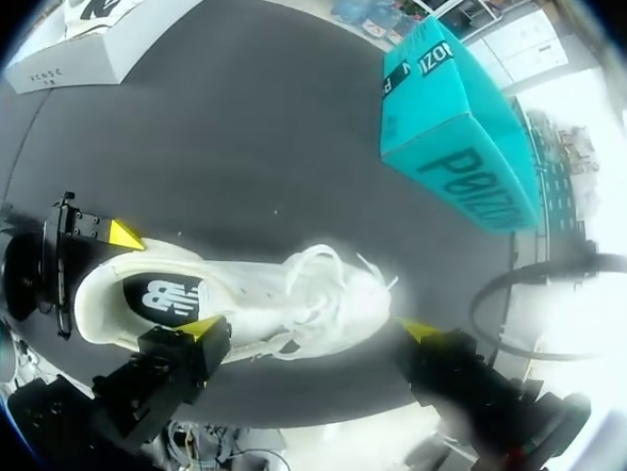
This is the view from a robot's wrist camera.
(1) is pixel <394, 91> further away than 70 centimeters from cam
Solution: No
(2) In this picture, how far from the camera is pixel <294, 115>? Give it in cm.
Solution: About 25.7 centimeters
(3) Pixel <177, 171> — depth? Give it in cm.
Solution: About 20.1 centimeters
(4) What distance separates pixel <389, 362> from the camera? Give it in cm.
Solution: About 29.2 centimeters
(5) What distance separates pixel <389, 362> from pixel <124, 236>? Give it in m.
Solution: About 0.373 meters
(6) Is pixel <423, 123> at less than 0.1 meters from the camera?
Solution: No
